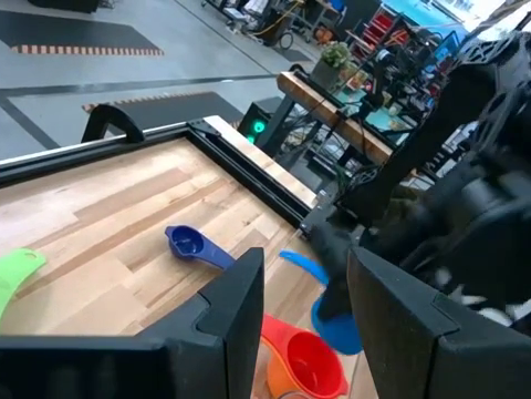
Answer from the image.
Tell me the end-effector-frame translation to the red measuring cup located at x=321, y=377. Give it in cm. right: 4.1 cm / down: 28.6 cm / forward: 23.3 cm
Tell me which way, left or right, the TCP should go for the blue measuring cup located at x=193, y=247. left
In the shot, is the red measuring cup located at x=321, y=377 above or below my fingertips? below
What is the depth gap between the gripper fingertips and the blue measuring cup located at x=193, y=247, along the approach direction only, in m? 0.363 m
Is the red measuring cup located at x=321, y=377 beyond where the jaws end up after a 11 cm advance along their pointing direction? yep
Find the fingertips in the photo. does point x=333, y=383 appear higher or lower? lower
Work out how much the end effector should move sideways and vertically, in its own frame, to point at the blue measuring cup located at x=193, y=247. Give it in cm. left: 13.3 cm / down: 18.0 cm
